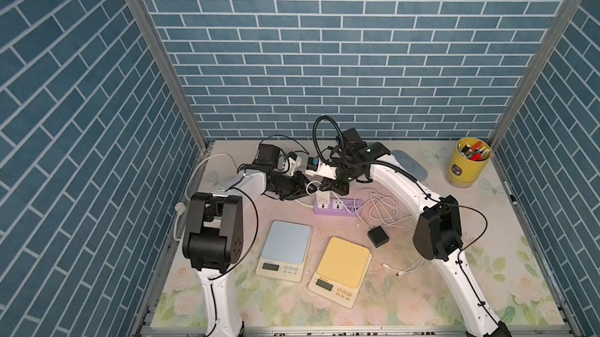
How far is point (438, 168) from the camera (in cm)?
115.4
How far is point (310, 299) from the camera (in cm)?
85.1
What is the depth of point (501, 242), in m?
0.974
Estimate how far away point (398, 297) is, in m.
0.858
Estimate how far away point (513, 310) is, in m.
0.835
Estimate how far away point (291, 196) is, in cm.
90.7
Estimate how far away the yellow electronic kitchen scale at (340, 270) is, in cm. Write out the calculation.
Actual span ≈ 17.7 cm
Endpoints: (329, 299), (352, 241)
Apparent span = √((352 - 329)² + (299 - 241)²) = 62 px
Focal length ≈ 300 px
Depth = focal length × actual span / apparent span = 300 × 17.7 / 62 = 85.6 cm
